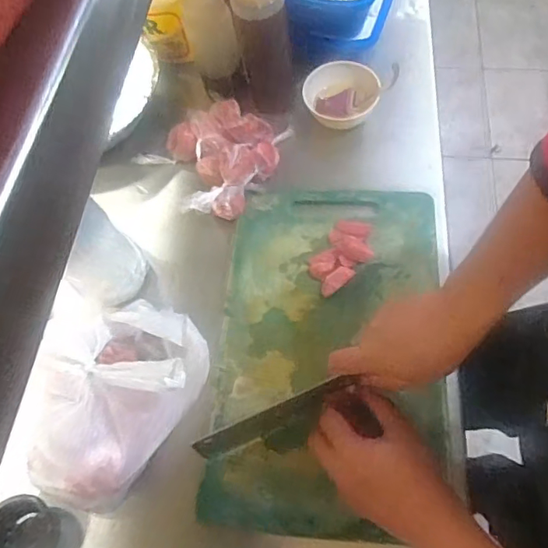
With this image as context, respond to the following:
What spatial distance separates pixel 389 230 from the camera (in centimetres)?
63.9

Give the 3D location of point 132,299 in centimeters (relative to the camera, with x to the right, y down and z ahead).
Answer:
(-17.0, 2.6, 65.4)

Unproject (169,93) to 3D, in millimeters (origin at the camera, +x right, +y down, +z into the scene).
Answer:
(-165, -290, 793)

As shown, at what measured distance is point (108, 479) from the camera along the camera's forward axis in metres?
0.535

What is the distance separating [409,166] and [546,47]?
149.1cm

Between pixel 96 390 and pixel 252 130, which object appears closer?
pixel 96 390

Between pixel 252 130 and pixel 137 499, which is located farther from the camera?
pixel 252 130

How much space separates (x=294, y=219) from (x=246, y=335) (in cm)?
16.1

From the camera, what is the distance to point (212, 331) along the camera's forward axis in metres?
0.643

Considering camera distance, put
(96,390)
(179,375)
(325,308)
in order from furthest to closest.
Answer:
(325,308) > (96,390) > (179,375)

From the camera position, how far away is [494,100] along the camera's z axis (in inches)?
65.85

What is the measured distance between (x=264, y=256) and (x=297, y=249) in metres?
0.043

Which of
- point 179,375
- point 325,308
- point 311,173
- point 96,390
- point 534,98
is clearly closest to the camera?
point 179,375

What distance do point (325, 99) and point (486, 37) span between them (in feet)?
4.629

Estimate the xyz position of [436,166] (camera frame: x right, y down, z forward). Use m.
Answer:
(0.224, -0.149, 0.673)

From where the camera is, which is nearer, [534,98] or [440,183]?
[440,183]

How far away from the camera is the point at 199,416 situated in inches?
23.69

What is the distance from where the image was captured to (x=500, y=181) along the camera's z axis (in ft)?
5.195

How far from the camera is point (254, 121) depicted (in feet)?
2.259

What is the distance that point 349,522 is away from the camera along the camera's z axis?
1.782 feet

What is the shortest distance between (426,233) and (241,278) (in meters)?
0.238

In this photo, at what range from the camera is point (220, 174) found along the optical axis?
2.202 ft

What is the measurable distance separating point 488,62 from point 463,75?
0.114m
